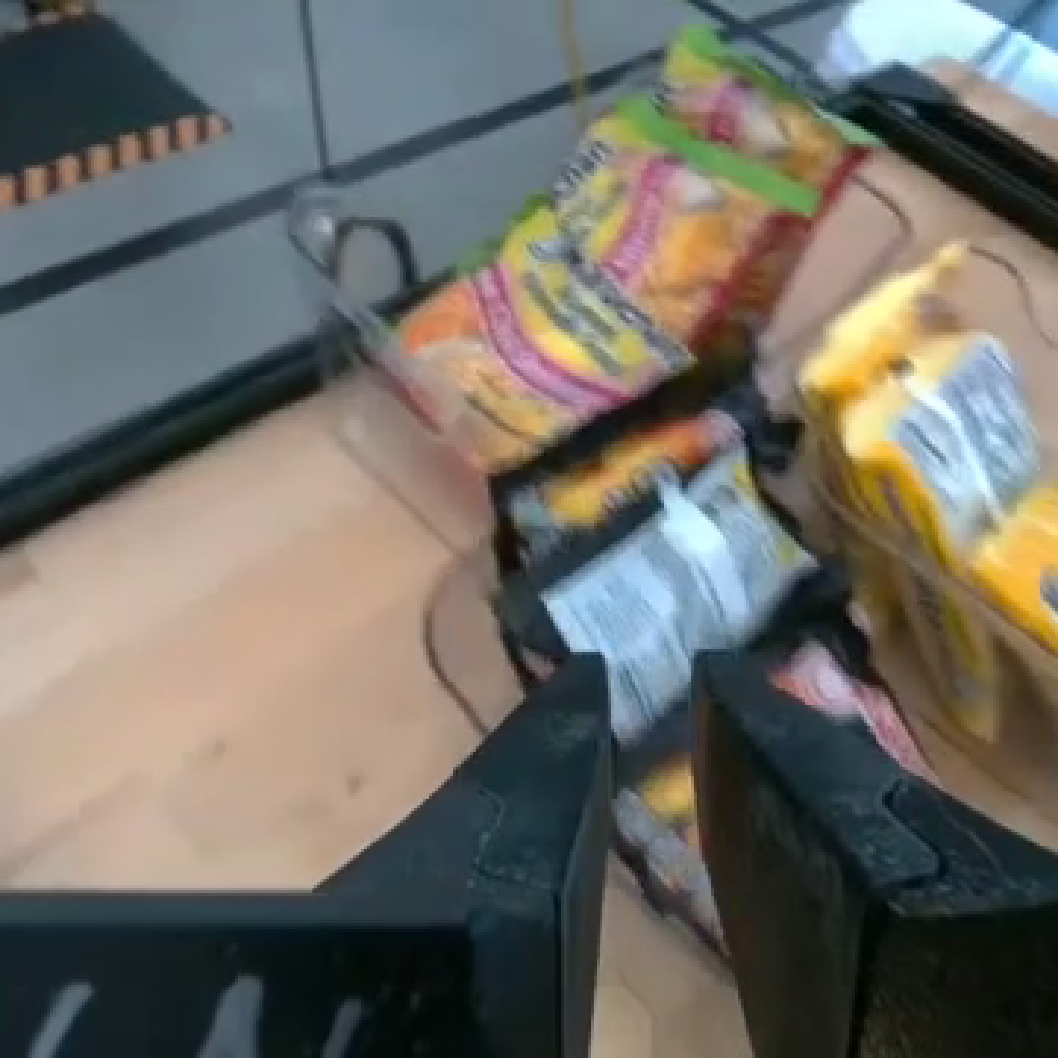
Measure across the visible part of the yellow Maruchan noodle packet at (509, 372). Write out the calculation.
Actual span ~ 9.8 cm
Edge pixels: (443, 428), (612, 286)
Apparent span = sqrt((612 - 443)**2 + (428 - 286)**2) = 221 px
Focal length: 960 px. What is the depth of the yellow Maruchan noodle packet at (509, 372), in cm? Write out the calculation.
Distance from the camera = focal length * actual span / apparent span = 960 * 9.8 / 221 = 42.6 cm
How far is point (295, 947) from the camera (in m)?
0.03
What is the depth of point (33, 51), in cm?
200.9
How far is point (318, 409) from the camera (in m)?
0.45
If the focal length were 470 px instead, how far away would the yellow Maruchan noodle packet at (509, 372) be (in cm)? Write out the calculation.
Distance from the camera = focal length * actual span / apparent span = 470 * 9.8 / 221 = 20.8 cm
